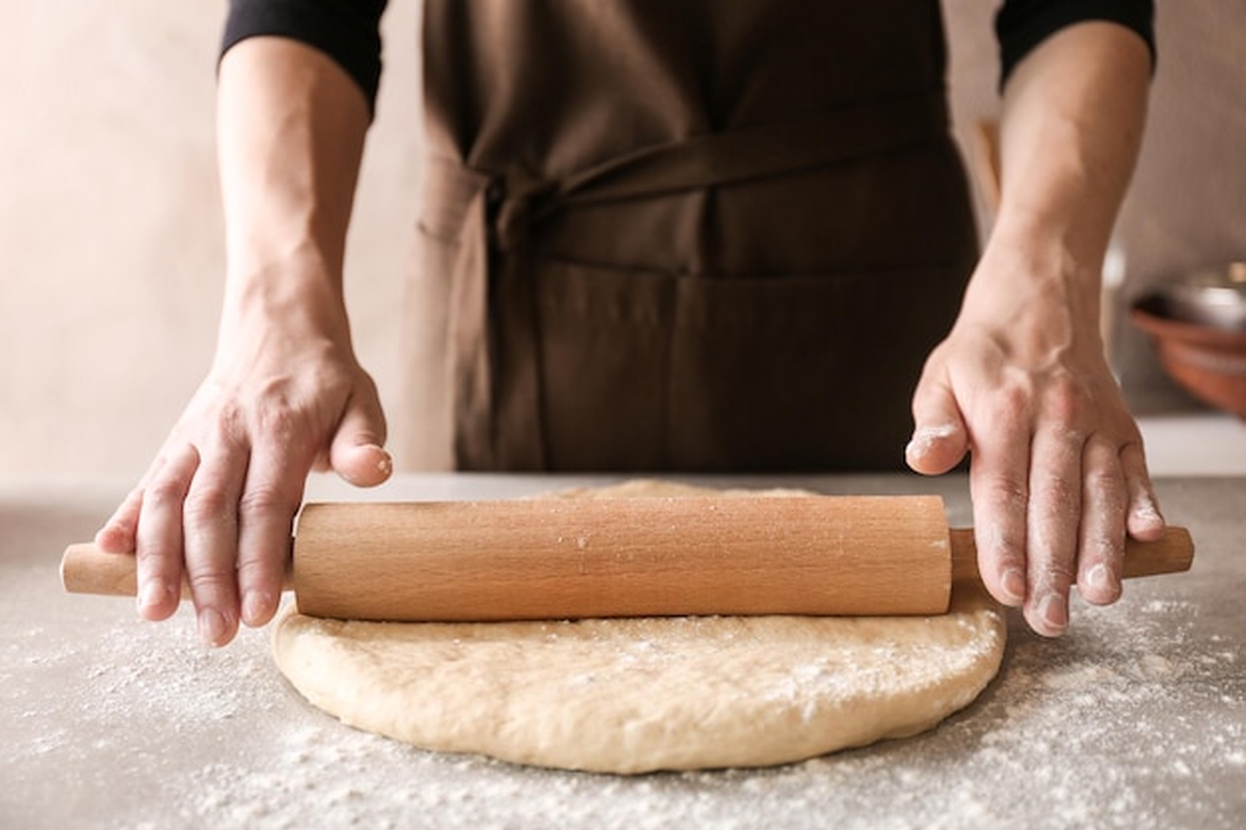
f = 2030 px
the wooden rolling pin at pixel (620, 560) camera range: 76 cm
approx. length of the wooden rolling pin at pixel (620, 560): 43 cm
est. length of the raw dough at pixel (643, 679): 25 cm
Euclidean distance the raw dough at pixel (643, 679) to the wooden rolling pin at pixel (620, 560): 6 cm
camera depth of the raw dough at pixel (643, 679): 72 cm
